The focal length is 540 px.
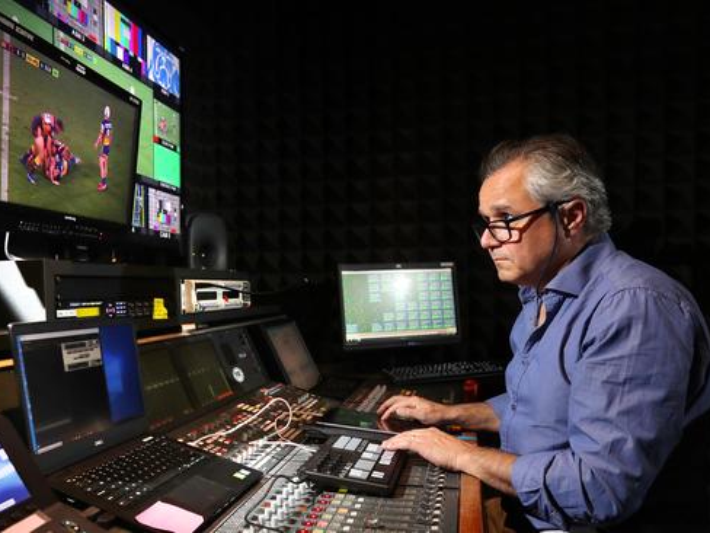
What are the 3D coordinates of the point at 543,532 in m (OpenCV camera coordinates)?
(0.44, 0.62, 1.30)

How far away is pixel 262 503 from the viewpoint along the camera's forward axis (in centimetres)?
101

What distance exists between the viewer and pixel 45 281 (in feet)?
3.53

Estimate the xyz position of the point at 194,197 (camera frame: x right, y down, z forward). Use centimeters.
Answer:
(-97, -42, 317)

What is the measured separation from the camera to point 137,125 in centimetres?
161

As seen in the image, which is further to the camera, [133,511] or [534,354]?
[534,354]

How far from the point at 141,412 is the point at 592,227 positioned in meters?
1.21

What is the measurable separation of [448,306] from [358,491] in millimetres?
1785

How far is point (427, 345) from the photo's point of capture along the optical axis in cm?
281

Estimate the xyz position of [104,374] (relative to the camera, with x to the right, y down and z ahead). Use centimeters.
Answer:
(-54, 23, 111)

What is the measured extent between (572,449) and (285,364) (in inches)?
46.2

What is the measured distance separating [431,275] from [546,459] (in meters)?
1.61

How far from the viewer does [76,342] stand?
105 centimetres

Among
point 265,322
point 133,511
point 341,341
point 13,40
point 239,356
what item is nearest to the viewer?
point 133,511

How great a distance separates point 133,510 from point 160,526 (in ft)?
0.18

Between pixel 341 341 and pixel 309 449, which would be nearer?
pixel 309 449

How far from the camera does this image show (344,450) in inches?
49.5

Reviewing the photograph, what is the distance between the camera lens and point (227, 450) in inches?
49.0

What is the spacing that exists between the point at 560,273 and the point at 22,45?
1381 mm

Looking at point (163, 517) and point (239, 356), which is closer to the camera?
point (163, 517)

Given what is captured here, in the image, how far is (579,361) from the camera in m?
1.23

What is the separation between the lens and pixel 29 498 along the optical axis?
79cm

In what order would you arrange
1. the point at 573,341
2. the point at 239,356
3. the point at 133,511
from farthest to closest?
1. the point at 239,356
2. the point at 573,341
3. the point at 133,511
